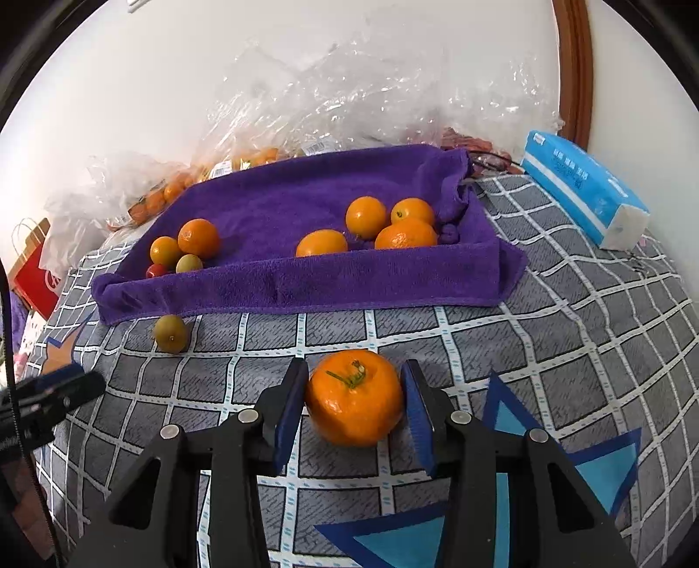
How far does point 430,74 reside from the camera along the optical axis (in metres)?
0.21

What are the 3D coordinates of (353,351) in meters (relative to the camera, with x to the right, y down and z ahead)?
(-0.001, 0.023, 0.114)

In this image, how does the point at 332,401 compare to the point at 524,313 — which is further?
the point at 524,313

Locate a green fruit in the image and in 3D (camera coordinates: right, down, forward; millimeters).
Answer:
(189, 262), at (-139, -29, 194)

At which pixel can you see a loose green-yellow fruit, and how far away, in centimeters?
(171, 332), 14.9 centimeters

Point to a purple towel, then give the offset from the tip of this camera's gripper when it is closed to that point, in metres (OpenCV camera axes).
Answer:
(306,280), offset (-0.029, -0.047, 0.026)

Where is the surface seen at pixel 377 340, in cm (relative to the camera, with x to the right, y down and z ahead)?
(1.3, 2.4, 15.0)

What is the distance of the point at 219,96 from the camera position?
0.28 m

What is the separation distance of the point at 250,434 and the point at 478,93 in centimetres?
50.5

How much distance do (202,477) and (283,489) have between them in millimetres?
46

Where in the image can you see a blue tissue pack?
(586,192)

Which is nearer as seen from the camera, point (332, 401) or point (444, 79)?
point (332, 401)

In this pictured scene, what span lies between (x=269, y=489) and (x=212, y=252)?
195mm

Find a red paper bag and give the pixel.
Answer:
(37, 275)

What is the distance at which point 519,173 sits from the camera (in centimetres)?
27.7

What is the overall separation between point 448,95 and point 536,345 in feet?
1.33

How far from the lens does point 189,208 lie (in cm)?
28.3

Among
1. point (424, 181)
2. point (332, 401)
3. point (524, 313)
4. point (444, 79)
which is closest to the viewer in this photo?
point (332, 401)

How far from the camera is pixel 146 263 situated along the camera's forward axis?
216mm

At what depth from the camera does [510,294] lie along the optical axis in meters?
0.15

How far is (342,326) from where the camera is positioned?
15.9 centimetres

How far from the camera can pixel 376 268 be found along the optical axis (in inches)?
5.83

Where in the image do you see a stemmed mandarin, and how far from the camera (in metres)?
[354,398], 0.097 metres
